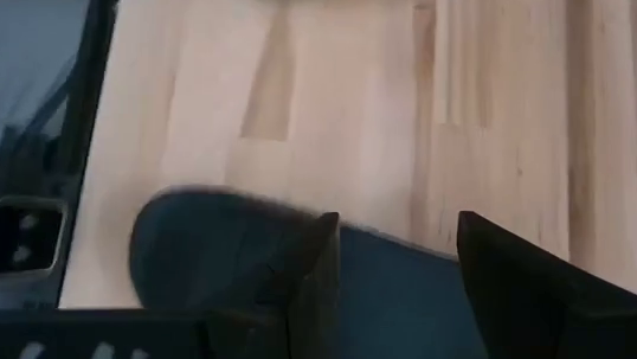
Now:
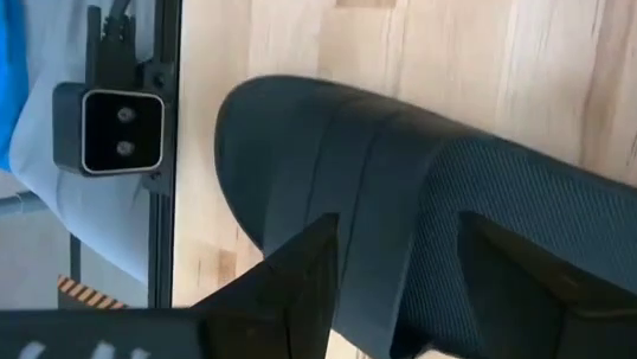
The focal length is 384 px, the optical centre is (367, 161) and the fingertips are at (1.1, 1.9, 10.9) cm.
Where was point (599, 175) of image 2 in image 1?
[425, 248]
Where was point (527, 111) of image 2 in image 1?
[375, 211]
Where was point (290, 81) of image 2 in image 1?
[202, 195]
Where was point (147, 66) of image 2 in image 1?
[51, 178]
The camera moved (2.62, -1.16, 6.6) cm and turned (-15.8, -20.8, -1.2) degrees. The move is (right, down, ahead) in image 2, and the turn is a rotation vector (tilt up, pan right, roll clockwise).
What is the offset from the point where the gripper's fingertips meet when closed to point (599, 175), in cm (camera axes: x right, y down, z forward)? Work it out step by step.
Same point in image 1: (425, 248)
Lens distortion: small
Corrected for the turn = (425, 248) rotated by (15.8, 20.8, 1.2) degrees = (579, 147)
Parallax in y = 147 - 175 = -28 px
Pixels from centre = 147 - 161 = -14 px
Depth = (focal length · move down - pixels from centre · move ahead) / parallax = (384 · (-1.16) - (-14) · 6.6) / (-28) = (-445.44 - (-92.4)) / (-28) = -353.04 / (-28) = 12.6 cm
Right of the camera = (x - centre x) · depth / focal length = (599 - 367) · 12.6 / 384 = 7.6 cm
Down from the camera = (y - centre y) · depth / focal length = (175 - 161) · 12.6 / 384 = 0.5 cm
Offset = (right, down, depth) - fingertips = (7.6, 0.5, 12.6) - (1.1, 1.9, 10.9) = (6.5, -1.4, 1.7) cm
Between the fingers? no
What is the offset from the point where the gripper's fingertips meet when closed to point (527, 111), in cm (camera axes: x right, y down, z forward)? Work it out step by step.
Same point in image 1: (375, 211)
Lens distortion: small
Corrected for the turn = (375, 211) rotated by (15.8, 20.8, 1.2) degrees = (523, 105)
Parallax in y = 105 - 111 = -6 px, too small to triangulate
Depth ≈ 15.3 cm
Right of the camera = (x - centre x) · depth / focal length = (527 - 367) · 15.3 / 384 = 6.4 cm
Down from the camera = (y - centre y) · depth / focal length = (111 - 161) · 15.3 / 384 = -2.0 cm
Offset = (right, down, depth) - fingertips = (6.4, -2.0, 15.3) - (1.1, 1.9, 10.9) = (5.3, -3.9, 4.4) cm
Between the fingers? no
